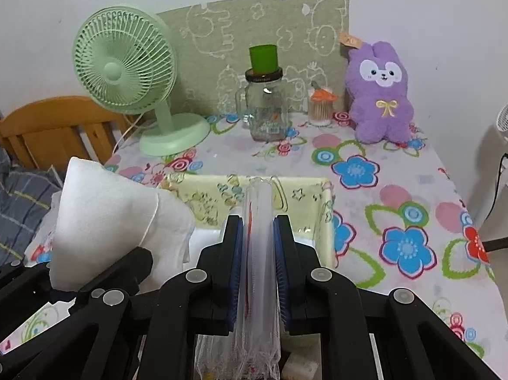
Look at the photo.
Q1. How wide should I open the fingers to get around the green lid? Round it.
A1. The green lid is roughly 2 inches across.

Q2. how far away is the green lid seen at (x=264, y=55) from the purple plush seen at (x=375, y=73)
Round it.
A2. The actual distance between the purple plush seen at (x=375, y=73) and the green lid seen at (x=264, y=55) is close to 9 inches.

